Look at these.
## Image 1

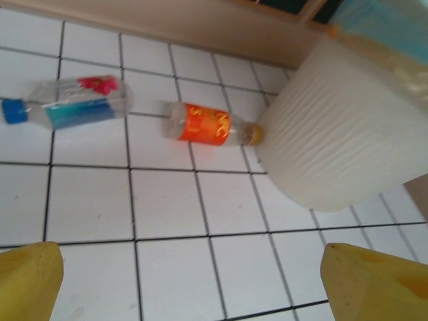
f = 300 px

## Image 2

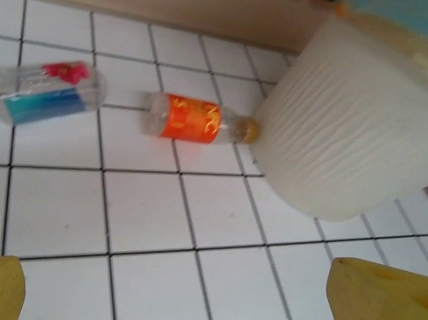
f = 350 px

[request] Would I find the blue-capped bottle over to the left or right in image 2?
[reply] left
